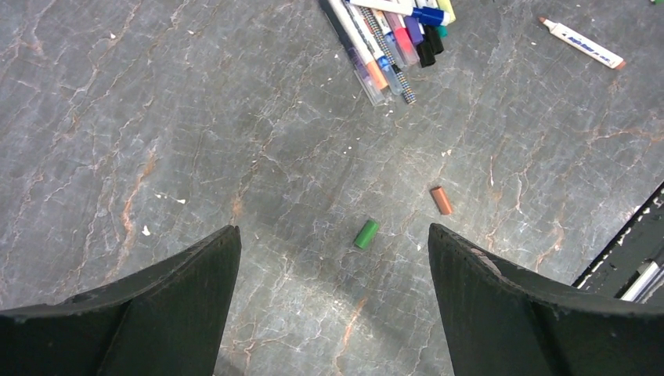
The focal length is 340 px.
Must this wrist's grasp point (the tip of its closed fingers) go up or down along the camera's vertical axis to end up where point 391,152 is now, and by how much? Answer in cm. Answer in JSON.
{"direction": "up", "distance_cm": 5.9}

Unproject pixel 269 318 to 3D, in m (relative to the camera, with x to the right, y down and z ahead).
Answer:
(-0.071, 0.136, 0.356)

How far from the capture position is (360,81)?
14.25 inches

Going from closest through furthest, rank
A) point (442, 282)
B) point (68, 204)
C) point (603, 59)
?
point (442, 282), point (68, 204), point (603, 59)

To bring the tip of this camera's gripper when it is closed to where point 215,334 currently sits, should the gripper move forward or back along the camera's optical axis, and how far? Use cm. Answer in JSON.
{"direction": "back", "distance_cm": 3.1}

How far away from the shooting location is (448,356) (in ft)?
1.22

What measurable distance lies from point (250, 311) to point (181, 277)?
28.7 centimetres

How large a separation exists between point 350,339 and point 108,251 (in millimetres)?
268

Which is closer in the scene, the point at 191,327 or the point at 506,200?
the point at 191,327

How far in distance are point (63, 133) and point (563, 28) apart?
552 millimetres

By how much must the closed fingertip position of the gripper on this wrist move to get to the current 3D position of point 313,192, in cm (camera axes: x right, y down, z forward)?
(-2.3, -1.5, 21.3)

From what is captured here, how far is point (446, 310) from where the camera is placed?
123 millimetres

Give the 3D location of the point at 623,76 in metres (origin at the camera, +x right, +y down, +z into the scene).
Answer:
(0.336, -0.132, 0.393)

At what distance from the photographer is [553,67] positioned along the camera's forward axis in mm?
386

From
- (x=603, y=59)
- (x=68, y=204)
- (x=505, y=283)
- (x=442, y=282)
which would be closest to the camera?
(x=505, y=283)

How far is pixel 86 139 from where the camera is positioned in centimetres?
34.4

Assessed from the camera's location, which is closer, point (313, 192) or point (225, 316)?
point (225, 316)

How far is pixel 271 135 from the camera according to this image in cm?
35.9

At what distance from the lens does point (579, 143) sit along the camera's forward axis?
15.23 inches

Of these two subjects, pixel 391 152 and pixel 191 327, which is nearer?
pixel 191 327

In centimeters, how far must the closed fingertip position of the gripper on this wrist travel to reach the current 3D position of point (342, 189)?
21.6

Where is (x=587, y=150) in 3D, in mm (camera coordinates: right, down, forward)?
(289, -45, 388)

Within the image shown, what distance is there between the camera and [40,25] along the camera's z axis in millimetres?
343

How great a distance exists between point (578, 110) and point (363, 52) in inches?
10.16

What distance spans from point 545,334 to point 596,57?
450mm

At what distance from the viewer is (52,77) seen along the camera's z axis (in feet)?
1.12

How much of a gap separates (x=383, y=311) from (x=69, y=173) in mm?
357
